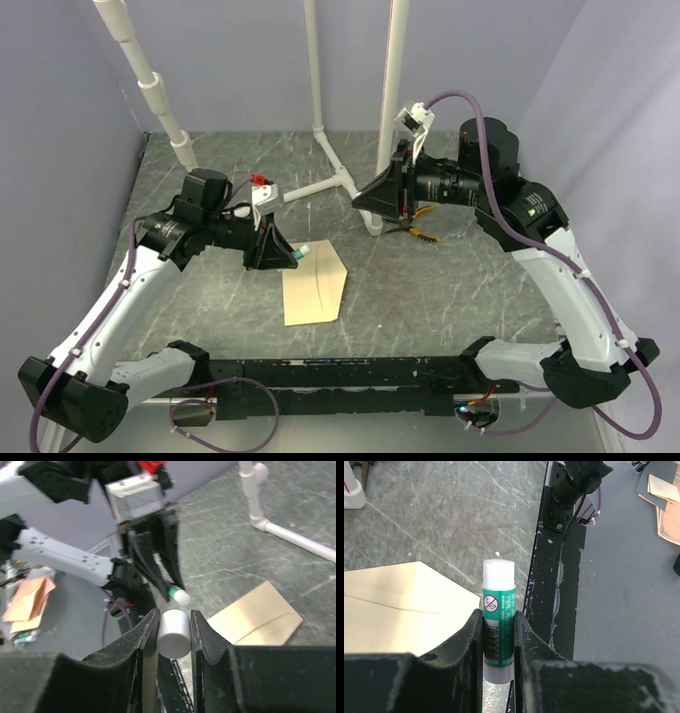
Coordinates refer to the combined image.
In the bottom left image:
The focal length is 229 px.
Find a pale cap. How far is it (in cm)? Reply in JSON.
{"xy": [174, 628], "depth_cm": 12.1}
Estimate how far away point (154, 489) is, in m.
0.213
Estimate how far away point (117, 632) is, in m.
0.660
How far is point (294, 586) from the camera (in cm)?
54.1
